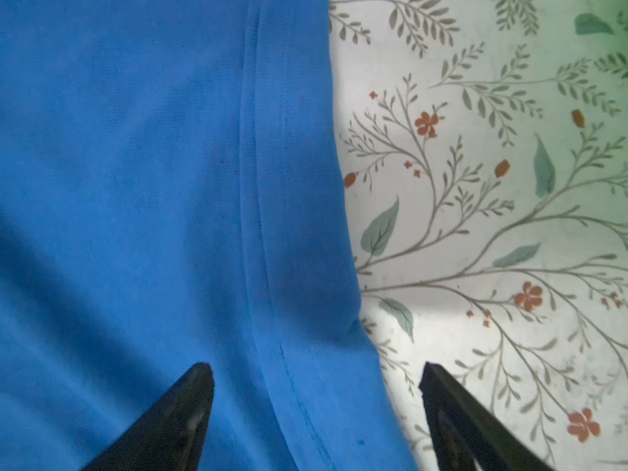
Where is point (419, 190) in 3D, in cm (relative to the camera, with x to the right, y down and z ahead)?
(5.7, -2.3, 14.2)

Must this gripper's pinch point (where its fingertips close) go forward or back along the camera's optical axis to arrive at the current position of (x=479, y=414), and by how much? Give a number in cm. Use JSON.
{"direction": "back", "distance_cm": 2.7}

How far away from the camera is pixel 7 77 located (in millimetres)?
131

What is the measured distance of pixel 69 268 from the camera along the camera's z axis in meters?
0.130

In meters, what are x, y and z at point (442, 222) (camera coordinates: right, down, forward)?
(0.070, -0.007, 0.142)

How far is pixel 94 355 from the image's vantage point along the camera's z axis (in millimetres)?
131

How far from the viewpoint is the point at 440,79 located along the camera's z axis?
5.49 inches

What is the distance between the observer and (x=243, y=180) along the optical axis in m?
0.135

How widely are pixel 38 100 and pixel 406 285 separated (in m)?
0.207

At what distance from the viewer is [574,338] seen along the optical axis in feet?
0.479

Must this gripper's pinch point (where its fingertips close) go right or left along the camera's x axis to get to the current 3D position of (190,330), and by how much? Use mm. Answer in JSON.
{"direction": "left", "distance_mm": 62}

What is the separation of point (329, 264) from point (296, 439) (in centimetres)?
8.8

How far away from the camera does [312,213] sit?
0.138 m

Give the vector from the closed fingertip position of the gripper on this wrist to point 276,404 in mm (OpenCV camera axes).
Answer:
(-20, 35, 45)

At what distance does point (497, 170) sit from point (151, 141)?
0.600ft

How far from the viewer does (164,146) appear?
0.434 feet

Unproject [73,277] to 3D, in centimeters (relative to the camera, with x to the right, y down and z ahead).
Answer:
(-11.7, 1.9, 13.0)

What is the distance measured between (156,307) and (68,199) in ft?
0.215

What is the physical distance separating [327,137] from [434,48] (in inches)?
2.91

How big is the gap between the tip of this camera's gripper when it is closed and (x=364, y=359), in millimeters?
54

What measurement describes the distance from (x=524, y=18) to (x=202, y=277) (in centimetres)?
21.5

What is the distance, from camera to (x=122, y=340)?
132mm
